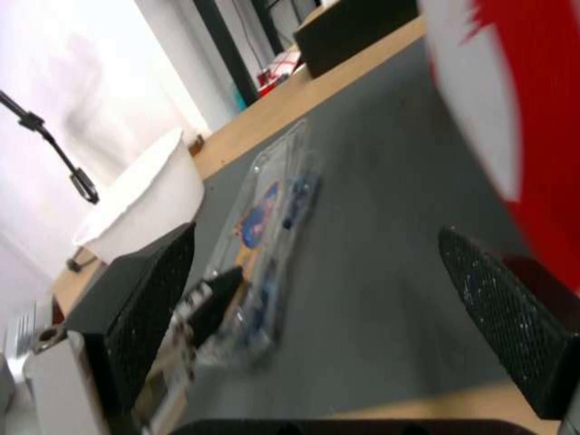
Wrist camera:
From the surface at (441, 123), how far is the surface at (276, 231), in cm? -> 18.2 centimeters.
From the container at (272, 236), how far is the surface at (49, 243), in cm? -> 116.8 centimeters.
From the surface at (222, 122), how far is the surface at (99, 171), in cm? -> 40.3 centimeters.
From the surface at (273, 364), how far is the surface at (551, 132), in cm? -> 20.1 centimeters.
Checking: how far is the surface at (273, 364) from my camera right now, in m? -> 0.232 meters.
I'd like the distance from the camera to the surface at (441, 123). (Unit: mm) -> 286 millimeters.
